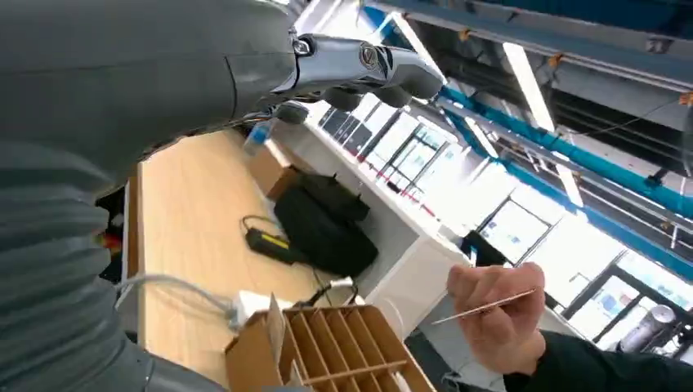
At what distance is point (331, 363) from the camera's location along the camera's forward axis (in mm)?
410

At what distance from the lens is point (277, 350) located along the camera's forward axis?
350 millimetres
